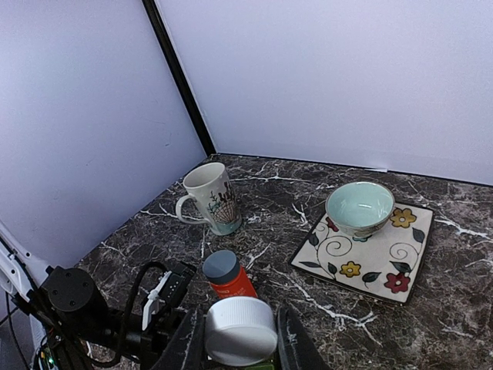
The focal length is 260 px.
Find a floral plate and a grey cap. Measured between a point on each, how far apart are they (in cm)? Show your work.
Floral plate: pixel (377, 265), depth: about 36.3 cm
Grey cap: pixel (221, 266), depth: about 34.7 cm
Gap across the image: about 24.3 cm
Depth gap = 36.3 - 34.7 = 1.6 cm
Total distance = sqrt(gap across the image^2 + depth gap^2) = sqrt(24.3^2 + 1.6^2) = 24.4 cm
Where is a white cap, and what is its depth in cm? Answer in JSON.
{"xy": [240, 327], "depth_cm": 8.1}
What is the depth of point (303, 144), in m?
0.726
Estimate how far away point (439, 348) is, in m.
0.224
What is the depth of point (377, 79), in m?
0.480
